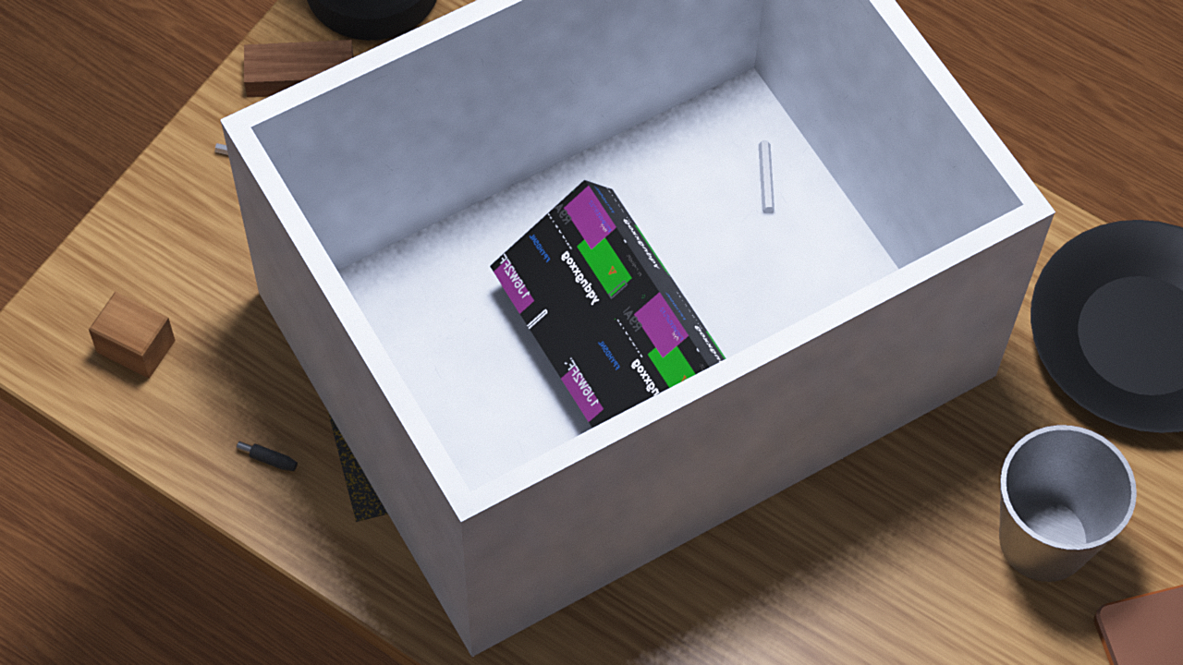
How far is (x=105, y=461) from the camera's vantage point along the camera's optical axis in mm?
1647

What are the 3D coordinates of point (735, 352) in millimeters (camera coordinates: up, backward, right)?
(-13, -1673, 96)

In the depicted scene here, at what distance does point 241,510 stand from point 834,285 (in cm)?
42.6

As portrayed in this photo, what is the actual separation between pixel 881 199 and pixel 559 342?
239 mm

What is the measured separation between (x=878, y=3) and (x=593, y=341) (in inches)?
11.18

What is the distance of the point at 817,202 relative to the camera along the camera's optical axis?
1.727m

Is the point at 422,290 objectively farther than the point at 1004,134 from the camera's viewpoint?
No

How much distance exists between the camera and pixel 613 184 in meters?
1.731

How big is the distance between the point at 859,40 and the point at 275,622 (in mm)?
973

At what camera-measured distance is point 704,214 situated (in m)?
1.721

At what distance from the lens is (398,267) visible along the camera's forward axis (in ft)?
5.573

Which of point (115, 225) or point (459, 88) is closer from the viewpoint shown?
point (459, 88)

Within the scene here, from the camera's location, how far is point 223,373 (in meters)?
1.664

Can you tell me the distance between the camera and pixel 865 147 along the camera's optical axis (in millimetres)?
1658

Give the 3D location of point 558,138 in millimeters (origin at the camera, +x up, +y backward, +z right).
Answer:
(133, -1708, -22)

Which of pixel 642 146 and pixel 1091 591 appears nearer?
pixel 1091 591

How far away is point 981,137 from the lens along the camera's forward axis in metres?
1.498
